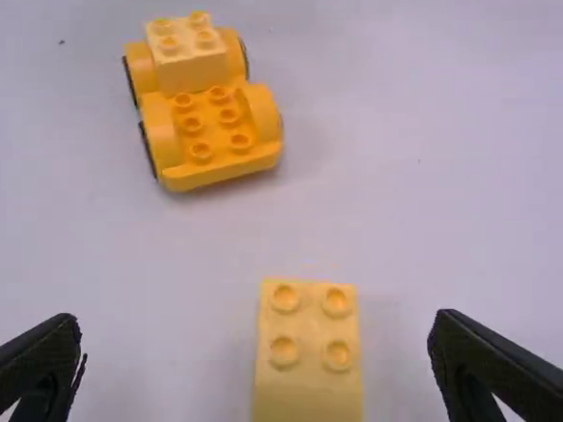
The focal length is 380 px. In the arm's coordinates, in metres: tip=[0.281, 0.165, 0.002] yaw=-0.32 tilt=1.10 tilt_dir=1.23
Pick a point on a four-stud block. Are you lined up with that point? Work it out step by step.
Four-stud block: at (309, 364)
Spot straight below the gripper: (255, 354)
Gap right in the image ≈ 0.015 m
Gap up in the image ≈ -0.003 m
Image right, in the arm's axes = (cos(yaw), sin(yaw)) = (cos(-0.32), sin(-0.32)) = (0.949, -0.315)
Image up, in the arm's axes = (-sin(yaw), cos(yaw)) = (0.315, 0.949)
Move = gap right · image right + gap up · image up = 0.015 · (0.949, -0.315) + (-0.003) · (0.315, 0.949) = (0.013, -0.008) m
New position = tip + move = (0.281, 0.165) + (0.013, -0.008) = (0.294, 0.157) m
Length of the move = √(0.013² + (-0.008)²) = 0.015 m
Lined up (within 0.02 m)? 0.015 < 0.02, so yes
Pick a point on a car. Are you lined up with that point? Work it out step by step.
Car: at (220, 137)
Spot straight below the gripper: (255, 354)
Gap right in the image ≈ -0.016 m
Gap up in the image ≈ 0.090 m
Image right, in the arm's axes = (cos(yaw), sin(yaw)) = (cos(-0.32), sin(-0.32)) = (0.949, -0.315)
Image up, in the arm's axes = (-sin(yaw), cos(yaw)) = (0.315, 0.949)
Move = gap right · image right + gap up · image up = -0.016 · (0.949, -0.315) + 0.090 · (0.315, 0.949) = (0.013, 0.090) m
New position = tip + move = (0.281, 0.165) + (0.013, 0.090) = (0.294, 0.255) m
Length of the move = √(0.013² + 0.090²) = 0.091 m
Lined up (within 0.02 m)? 0.091 ≥ 0.02, so no
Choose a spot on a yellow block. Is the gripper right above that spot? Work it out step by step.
Yellow block: at (185, 52)
Spot straight below the gripper: (255, 354)
Gap right in the image ≈ -0.033 m
Gap up in the image ≈ 0.124 m
Image right, in the arm's axes = (cos(yaw), sin(yaw)) = (cos(-0.32), sin(-0.32)) = (0.949, -0.315)
Image up, in the arm's axes = (-sin(yaw), cos(yaw)) = (0.315, 0.949)
Move = gap right · image right + gap up · image up = -0.033 · (0.949, -0.315) + 0.124 · (0.315, 0.949) = (0.008, 0.128) m
New position = tip + move = (0.281, 0.165) + (0.008, 0.128) = (0.289, 0.293) m
Length of the move = √(0.008² + 0.128²) = 0.128 m
Lined up (within 0.02 m)? 0.128 ≥ 0.02, so no
